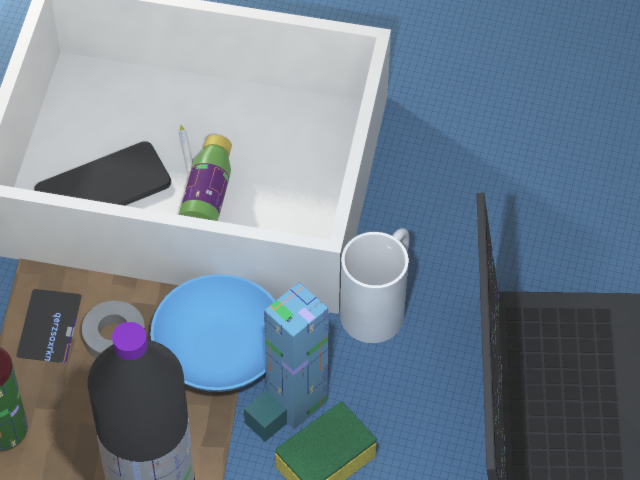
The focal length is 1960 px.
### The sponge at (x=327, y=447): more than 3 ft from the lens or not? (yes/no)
yes

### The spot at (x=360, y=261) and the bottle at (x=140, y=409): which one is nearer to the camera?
the bottle at (x=140, y=409)

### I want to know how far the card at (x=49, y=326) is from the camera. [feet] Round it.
7 ft

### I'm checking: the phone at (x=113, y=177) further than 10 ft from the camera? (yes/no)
no

